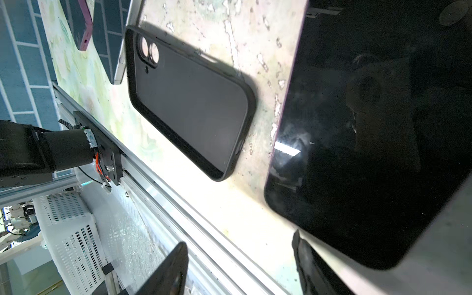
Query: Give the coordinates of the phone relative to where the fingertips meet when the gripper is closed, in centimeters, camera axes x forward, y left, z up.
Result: (-2.3, -5.7, 5.1)
